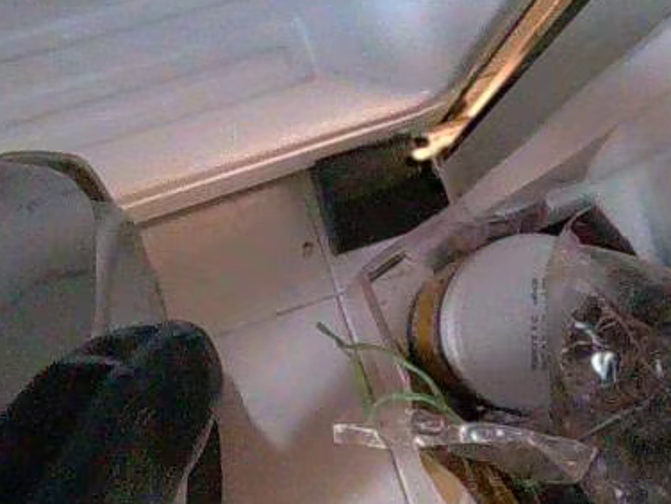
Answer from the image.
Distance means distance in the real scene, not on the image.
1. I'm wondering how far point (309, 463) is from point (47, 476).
About 530 mm apart.
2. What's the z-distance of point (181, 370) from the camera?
About 94 mm from the camera.
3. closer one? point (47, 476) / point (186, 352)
Should be point (47, 476).
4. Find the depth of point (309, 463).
That's 573 mm.
